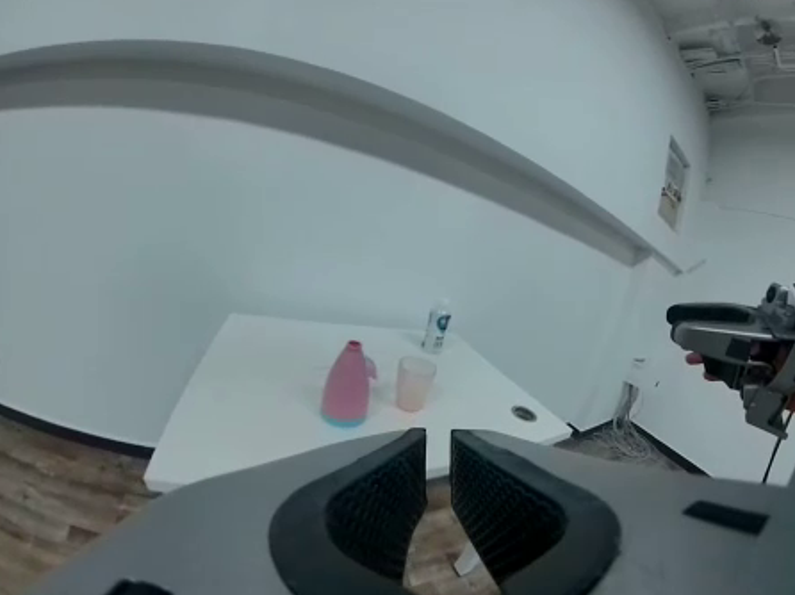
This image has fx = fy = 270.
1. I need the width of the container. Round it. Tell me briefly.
Just about 3 inches.
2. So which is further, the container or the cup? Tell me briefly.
The cup is deeper.
